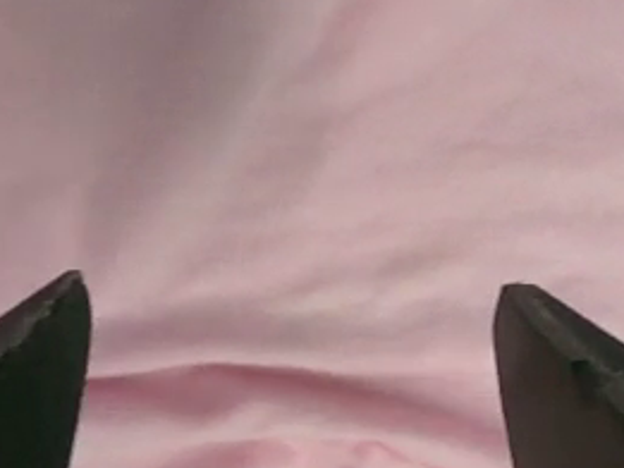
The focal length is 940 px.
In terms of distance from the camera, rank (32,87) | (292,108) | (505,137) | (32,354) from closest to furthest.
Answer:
1. (32,354)
2. (32,87)
3. (292,108)
4. (505,137)

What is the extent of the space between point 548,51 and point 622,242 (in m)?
0.066

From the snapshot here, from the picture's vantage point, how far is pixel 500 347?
151 millimetres

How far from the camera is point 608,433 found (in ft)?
0.325

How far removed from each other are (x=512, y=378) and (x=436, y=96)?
0.093 m

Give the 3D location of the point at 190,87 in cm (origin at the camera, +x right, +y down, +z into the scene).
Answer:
(-2.6, -3.1, 19.6)

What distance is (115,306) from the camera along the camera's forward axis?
21.3cm

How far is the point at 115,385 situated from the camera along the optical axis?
0.222 meters

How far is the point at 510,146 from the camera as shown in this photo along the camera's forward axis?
0.763 feet

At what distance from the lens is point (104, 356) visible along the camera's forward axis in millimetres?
217

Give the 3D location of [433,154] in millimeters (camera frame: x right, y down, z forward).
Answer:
(29, -19, 225)

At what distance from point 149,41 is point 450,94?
73mm

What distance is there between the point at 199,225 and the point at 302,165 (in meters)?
0.027

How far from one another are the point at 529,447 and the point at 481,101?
0.110 meters

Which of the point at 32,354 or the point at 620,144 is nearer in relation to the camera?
the point at 32,354

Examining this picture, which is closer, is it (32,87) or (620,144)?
(32,87)

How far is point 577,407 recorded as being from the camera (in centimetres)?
11.0

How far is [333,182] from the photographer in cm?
21.9

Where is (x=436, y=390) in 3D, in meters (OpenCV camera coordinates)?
(0.034, 0.043, 0.259)

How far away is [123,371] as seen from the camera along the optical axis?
8.67 inches

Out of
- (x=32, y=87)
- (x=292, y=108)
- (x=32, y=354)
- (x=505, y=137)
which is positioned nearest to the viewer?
(x=32, y=354)

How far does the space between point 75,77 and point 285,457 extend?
117 millimetres
